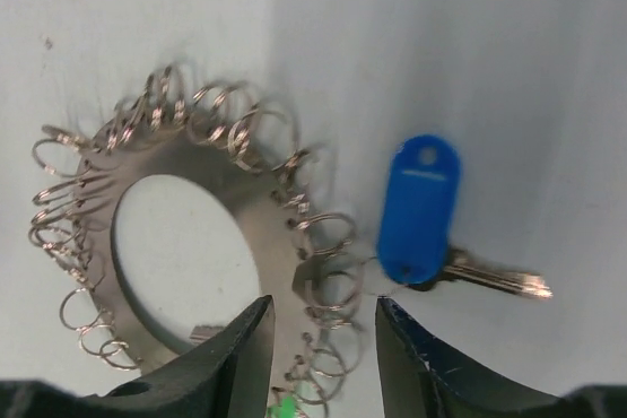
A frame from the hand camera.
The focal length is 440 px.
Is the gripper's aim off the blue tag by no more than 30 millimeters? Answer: No.
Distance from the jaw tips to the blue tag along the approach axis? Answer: 27 millimeters.
